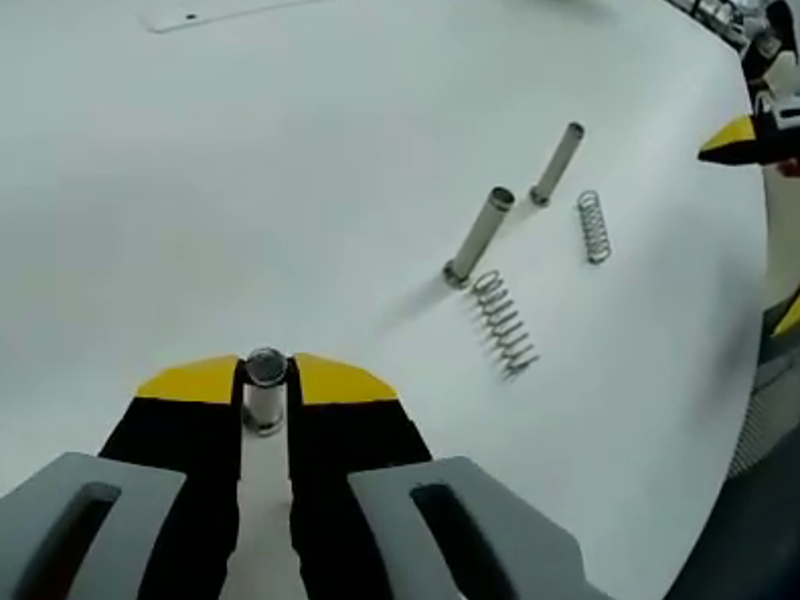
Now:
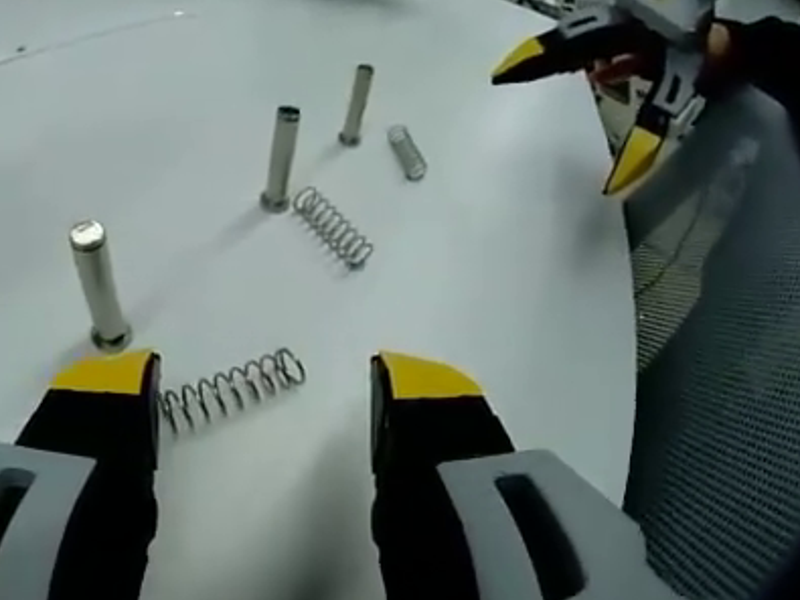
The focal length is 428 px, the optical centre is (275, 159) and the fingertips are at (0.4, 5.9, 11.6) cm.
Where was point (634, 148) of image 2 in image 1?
out of view
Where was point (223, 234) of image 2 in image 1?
[400, 304]
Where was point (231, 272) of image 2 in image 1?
[397, 360]
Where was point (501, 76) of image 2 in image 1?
[708, 152]
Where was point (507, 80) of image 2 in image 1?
[712, 158]
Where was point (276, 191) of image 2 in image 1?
[463, 267]
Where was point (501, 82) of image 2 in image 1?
[706, 158]
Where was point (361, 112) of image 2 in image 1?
[560, 173]
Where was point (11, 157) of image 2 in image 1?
[170, 160]
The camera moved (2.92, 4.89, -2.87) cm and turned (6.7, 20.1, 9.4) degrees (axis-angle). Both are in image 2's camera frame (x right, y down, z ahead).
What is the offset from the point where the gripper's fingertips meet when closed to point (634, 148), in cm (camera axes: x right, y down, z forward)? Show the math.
In image 1: out of view, so can't triangulate
Estimated depth ≈ 18.6 cm
Right of the camera ≈ 21.1 cm
Down from the camera ≈ -0.6 cm
Offset = (right, down, depth) − fingertips = (21.1, -0.6, 18.6) − (0.4, 5.9, 11.6) = (20.7, -6.5, 7.0) cm
Between the fingers? no
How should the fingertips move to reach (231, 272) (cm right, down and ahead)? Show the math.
In image 1: (397, 360)
Lens distortion: too large to triangulate
Estimated depth ≈ 19.3 cm
Right of the camera = (x − centre x) × depth ÷ focal length = (231 − 275) × 19.3 ÷ 428 = -2.0 cm
Down from the camera = (y − centre y) × depth ÷ focal length = (272 − 159) × 19.3 ÷ 428 = 5.1 cm
Offset = (right, down, depth) − fingertips = (-2.0, 5.1, 19.3) − (0.4, 5.9, 11.6) = (-2.4, -0.8, 7.7) cm
Between the fingers? no
